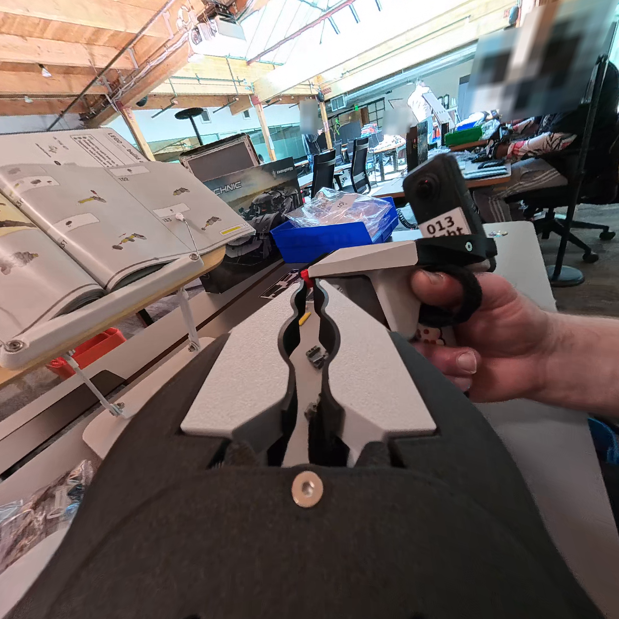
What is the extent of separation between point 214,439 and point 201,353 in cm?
3.2

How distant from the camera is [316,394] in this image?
0.327 meters

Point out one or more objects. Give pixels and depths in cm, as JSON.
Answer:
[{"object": "bench", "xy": [522, 234], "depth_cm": 55.3}]

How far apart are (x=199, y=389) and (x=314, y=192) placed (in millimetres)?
2653

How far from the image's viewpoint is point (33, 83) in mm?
4417

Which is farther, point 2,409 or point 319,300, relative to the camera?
point 2,409

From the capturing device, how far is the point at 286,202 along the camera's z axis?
2.591 feet

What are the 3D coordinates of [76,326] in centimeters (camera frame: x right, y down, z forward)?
(-22.8, 1.6, 25.5)

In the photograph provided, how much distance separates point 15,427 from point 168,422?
0.592 meters

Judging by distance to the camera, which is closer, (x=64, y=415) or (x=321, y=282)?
(x=321, y=282)

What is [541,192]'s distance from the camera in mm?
1590

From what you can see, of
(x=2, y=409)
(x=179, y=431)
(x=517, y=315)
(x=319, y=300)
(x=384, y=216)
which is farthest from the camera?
(x=2, y=409)

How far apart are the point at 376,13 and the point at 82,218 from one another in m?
7.282

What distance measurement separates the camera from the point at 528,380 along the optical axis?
184mm

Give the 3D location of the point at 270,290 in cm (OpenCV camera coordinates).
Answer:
(-9.6, -4.6, 63.5)

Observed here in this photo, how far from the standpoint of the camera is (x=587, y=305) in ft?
4.452

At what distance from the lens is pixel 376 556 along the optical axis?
41 millimetres

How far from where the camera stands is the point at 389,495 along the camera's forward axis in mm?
48
